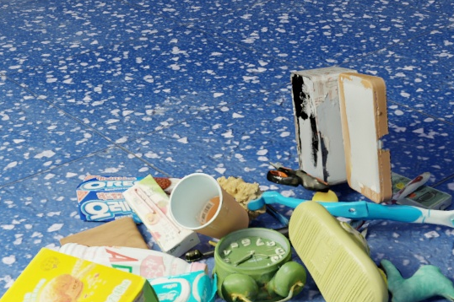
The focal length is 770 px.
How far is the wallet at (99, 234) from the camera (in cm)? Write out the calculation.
Edge pixels: (60, 240), (148, 244)
Actual size across the line of sight: about 12.8 cm
Size in the image = sqrt((148 - 60)^2 + (244 - 240)^2) = 88 px
Depth = focal length * actual size / size in the image = 770 * 12.8 / 88 = 112.0 cm
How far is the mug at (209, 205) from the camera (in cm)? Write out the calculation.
Edge pixels: (182, 177), (238, 230)
Actual size across the line of sight: about 10.6 cm
Size in the image = sqrt((238 - 182)^2 + (230 - 177)^2) = 77 px
Depth = focal length * actual size / size in the image = 770 * 10.6 / 77 = 106.0 cm
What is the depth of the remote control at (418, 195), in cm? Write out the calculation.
Edge pixels: (391, 182), (451, 201)
Actual size across the line of sight: about 10.0 cm
Size in the image = sqrt((451 - 391)^2 + (201 - 182)^2) = 63 px
Depth = focal length * actual size / size in the image = 770 * 10.0 / 63 = 122.2 cm
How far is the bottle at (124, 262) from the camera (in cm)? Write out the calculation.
Edge pixels: (68, 244), (204, 270)
Actual size across the line of sight: about 18.4 cm
Size in the image = sqrt((204 - 68)^2 + (270 - 244)^2) = 138 px
Depth = focal length * actual size / size in the image = 770 * 18.4 / 138 = 102.7 cm
